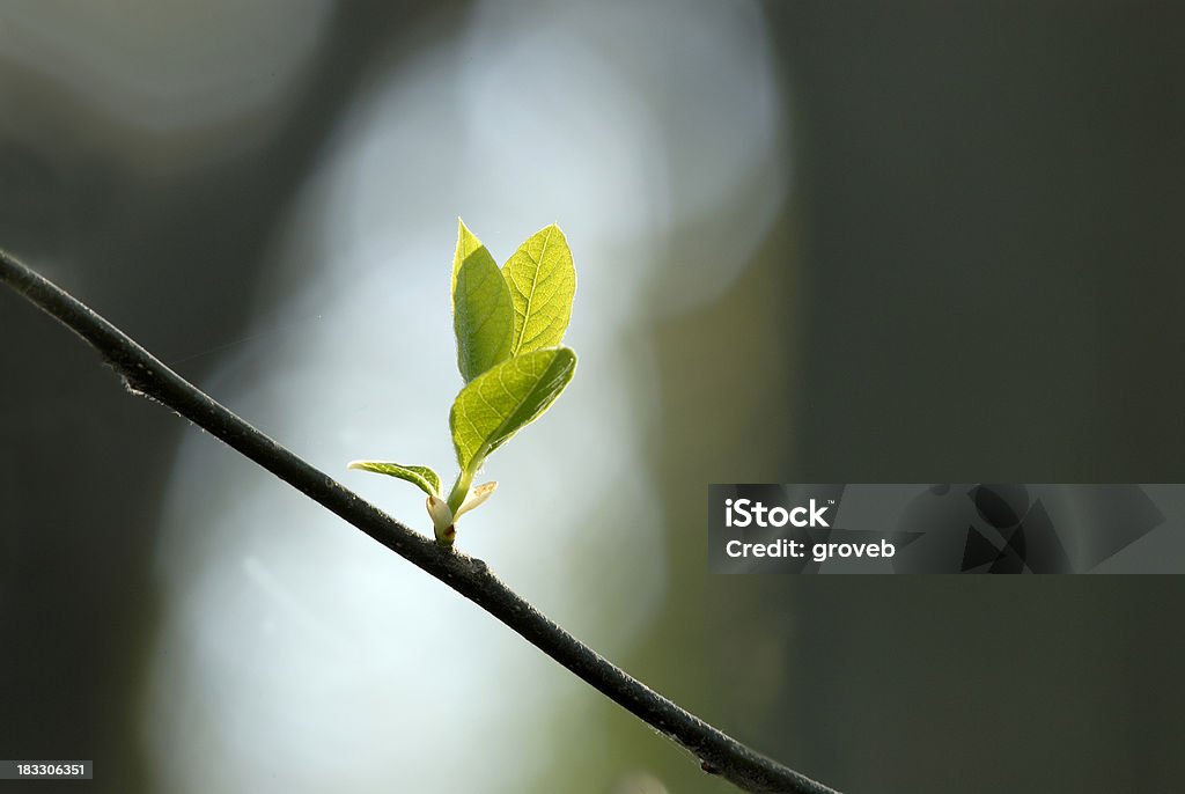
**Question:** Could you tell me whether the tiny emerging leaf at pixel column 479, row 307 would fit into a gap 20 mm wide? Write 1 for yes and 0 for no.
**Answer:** 1

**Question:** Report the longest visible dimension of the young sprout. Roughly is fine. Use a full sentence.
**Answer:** The estimate for the length of the young sprout is 54 mm.

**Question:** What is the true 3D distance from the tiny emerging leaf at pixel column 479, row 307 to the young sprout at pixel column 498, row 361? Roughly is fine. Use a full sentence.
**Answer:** A string stretched from the tiny emerging leaf at pixel column 479, row 307 to the young sprout at pixel column 498, row 361 would measure 9 mm.

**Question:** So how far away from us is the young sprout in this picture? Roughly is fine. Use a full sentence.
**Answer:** The young sprout has a depth from the camera of 207 mm.

